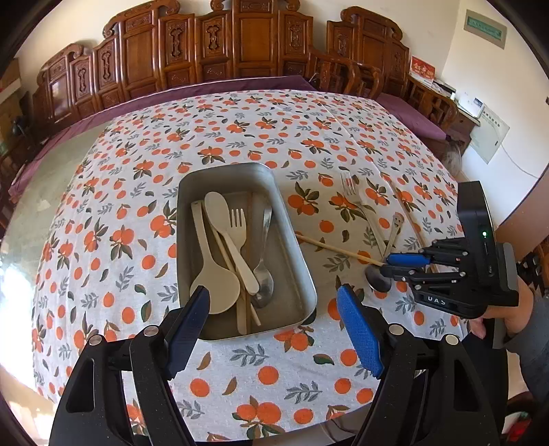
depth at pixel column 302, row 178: 34.2 cm.
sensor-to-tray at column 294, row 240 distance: 21.0 cm.
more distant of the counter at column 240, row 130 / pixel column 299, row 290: The counter at column 240, row 130.
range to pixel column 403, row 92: 111.8 cm.
